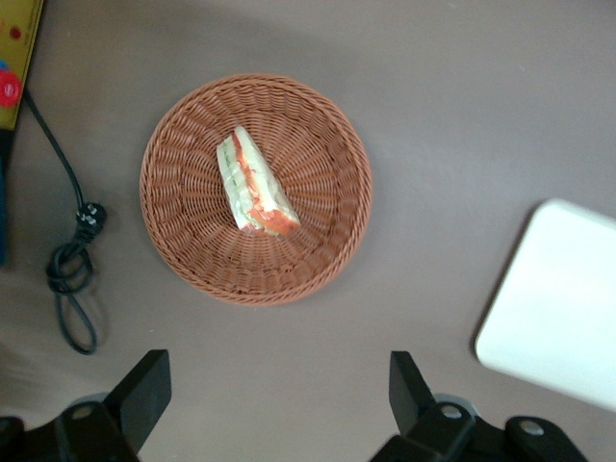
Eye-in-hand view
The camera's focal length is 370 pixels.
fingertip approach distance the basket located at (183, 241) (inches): 13.5
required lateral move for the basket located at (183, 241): left
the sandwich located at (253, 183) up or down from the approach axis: up
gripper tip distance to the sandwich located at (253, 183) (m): 0.283
